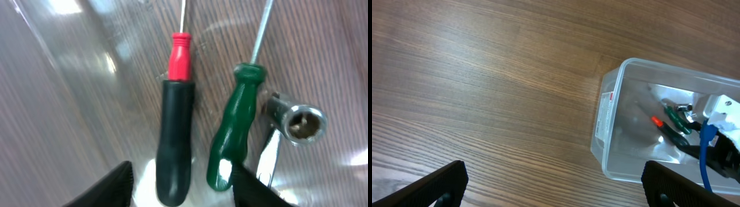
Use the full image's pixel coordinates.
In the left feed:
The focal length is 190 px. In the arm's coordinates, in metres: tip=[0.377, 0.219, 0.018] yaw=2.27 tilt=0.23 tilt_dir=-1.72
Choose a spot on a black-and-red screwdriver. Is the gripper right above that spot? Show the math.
Black-and-red screwdriver: at (175, 138)
Where the gripper would land: (181, 171)
Gap right in the picture ≈ -0.003 m
Gap up in the picture ≈ 0.018 m
Picture right, in the arm's axes = (cos(yaw), sin(yaw)) = (cos(2.27), sin(2.27)) = (-0.644, 0.765)
Picture up, in the arm's axes = (-sin(yaw), cos(yaw)) = (-0.765, -0.644)
Move = gap right × picture right + gap up × picture up = -0.003 × (-0.644, 0.765) + 0.018 × (-0.765, -0.644) = (-0.012, -0.014) m
Goal = tip + move = (0.377, 0.219) + (-0.012, -0.014) = (0.365, 0.205) m
Distance to move = √((-0.012)² + (-0.014)²) = 0.018 m
Lined up (within 0.02 m)? 0.018 < 0.02, so yes
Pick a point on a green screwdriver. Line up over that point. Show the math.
Green screwdriver: at (232, 144)
Where the gripper would land: (181, 171)
Gap right in the picture ≈ 0.024 m
Gap up in the picture ≈ 0.015 m
Picture right, in the arm's axes = (cos(yaw), sin(yaw)) = (cos(2.27), sin(2.27)) = (-0.644, 0.765)
Picture up, in the arm's axes = (-sin(yaw), cos(yaw)) = (-0.765, -0.644)
Move = gap right × picture right + gap up × picture up = 0.024 × (-0.644, 0.765) + 0.015 × (-0.765, -0.644) = (-0.027, 0.009) m
Goal = tip + move = (0.377, 0.219) + (-0.027, 0.009) = (0.350, 0.228) m
Distance to move = √((-0.027)² + 0.009²) = 0.028 m
Lined up before the move (within 0.02 m)? 0.028 ≥ 0.02, so no
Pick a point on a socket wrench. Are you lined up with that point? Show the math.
Socket wrench: at (296, 121)
Where the gripper would land: (181, 171)
Gap right in the picture ≈ 0.046 m
Gap up in the picture ≈ 0.033 m
Picture right, in the arm's axes = (cos(yaw), sin(yaw)) = (cos(2.27), sin(2.27)) = (-0.644, 0.765)
Picture up, in the arm's axes = (-sin(yaw), cos(yaw)) = (-0.765, -0.644)
Move = gap right × picture right + gap up × picture up = 0.046 × (-0.644, 0.765) + 0.033 × (-0.765, -0.644) = (-0.055, 0.014) m
Goal = tip + move = (0.377, 0.219) + (-0.055, 0.014) = (0.322, 0.233) m
Distance to move = √((-0.055)² + 0.014²) = 0.057 m
Lined up (within 0.02 m)? 0.057 ≥ 0.02, so no
